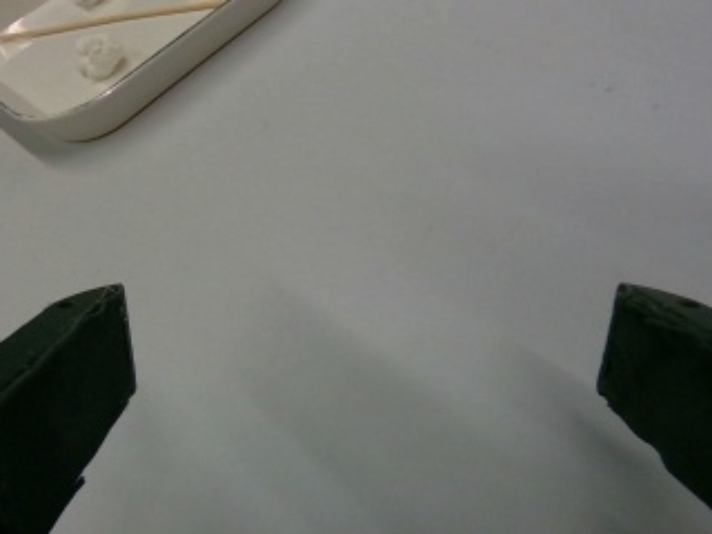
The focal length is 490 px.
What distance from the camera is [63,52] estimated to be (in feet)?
0.749

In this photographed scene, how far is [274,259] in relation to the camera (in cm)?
14.4

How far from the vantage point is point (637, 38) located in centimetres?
17.4

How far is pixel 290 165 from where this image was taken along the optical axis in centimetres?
16.5

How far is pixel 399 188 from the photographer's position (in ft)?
0.499

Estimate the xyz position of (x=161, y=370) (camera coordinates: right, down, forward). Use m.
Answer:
(-0.053, 0.028, 0.128)

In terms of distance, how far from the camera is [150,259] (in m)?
0.151

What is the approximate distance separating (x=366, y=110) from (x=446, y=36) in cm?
4.9

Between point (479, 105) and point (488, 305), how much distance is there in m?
0.077

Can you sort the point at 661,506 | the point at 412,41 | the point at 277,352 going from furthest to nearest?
1. the point at 412,41
2. the point at 277,352
3. the point at 661,506

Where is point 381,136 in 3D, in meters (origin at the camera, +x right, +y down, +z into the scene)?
(0.008, -0.044, 0.166)

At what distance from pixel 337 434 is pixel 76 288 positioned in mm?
98

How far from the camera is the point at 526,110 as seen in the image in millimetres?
163

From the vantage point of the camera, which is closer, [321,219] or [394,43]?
[321,219]

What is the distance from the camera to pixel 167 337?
13.4cm

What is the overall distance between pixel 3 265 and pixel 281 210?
10.0 cm

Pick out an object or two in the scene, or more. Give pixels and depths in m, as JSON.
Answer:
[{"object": "tray", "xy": [116, 110], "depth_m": 0.183}]

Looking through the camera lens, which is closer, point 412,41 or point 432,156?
point 432,156
